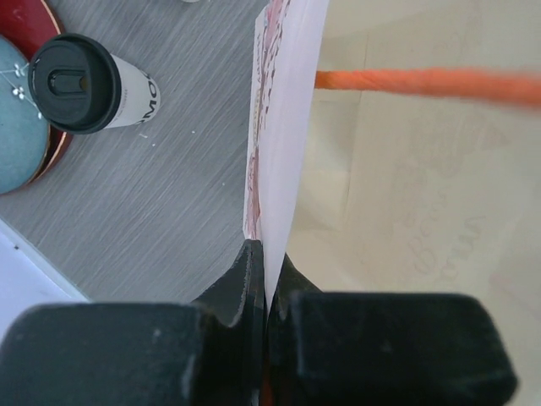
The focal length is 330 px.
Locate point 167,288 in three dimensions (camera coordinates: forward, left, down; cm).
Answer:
(45.6, 14.2, 11.4)

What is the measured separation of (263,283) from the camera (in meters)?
0.105

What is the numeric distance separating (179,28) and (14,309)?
452 mm

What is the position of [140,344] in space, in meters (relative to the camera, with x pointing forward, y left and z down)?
(0.032, 0.013, 0.013)

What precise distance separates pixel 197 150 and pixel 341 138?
0.569 feet

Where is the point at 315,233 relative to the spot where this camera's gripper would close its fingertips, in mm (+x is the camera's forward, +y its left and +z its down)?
(251, -57, 17)

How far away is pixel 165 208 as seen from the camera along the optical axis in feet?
1.418

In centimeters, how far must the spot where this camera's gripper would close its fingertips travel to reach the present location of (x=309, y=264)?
27.1

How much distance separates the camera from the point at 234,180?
409mm

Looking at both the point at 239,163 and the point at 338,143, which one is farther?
the point at 239,163

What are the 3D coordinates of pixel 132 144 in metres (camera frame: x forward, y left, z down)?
(0.422, 0.177, -0.077)

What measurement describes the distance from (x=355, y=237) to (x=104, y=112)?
29.6cm

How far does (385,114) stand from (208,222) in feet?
0.807

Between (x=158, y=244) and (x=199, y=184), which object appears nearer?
(x=199, y=184)

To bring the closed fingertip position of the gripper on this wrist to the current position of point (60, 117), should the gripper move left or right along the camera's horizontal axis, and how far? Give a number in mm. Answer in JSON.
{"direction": "left", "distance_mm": 188}

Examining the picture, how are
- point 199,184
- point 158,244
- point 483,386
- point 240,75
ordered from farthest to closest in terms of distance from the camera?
1. point 158,244
2. point 199,184
3. point 240,75
4. point 483,386

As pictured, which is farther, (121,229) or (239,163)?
(121,229)

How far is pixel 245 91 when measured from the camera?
38.4cm

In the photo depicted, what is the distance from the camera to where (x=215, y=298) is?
0.082 m

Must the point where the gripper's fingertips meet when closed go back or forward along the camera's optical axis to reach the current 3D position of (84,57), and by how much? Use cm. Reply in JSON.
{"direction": "forward", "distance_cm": 13.1}

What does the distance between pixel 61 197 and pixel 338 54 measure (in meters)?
0.407

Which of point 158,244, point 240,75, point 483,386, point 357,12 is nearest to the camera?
point 483,386

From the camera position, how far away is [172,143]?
0.413 meters

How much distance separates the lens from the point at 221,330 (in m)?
0.044

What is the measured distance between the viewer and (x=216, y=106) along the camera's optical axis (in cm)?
39.4

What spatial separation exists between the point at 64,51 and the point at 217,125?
166mm

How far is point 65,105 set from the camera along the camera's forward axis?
11.57 inches
